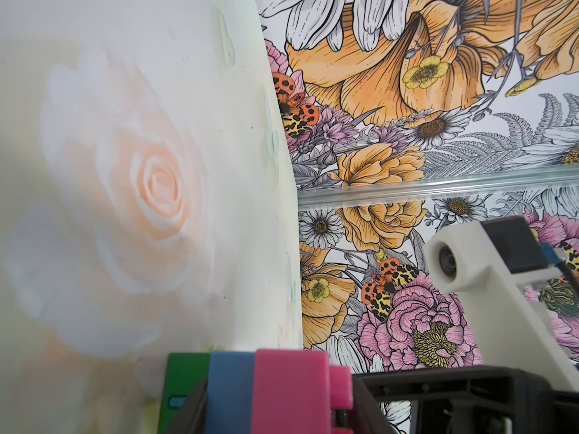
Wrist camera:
Question: If someone at the camera is told to take the rightmost of the two, which do they pick, the dark-green brick at (185, 376) or the pink brick at (292, 418)?
Answer: the pink brick

Question: A gripper sweeps horizontally across the image from the left edge to the right edge. Which does it pass first, the dark-green brick at (185, 376) or the pink brick at (292, 418)?
Answer: the dark-green brick

Question: If a depth map placed the pink brick at (292, 418) at the distance where the dark-green brick at (185, 376) really is, would the mapped distance for the pink brick at (292, 418) be too high or too low?
Answer: too high

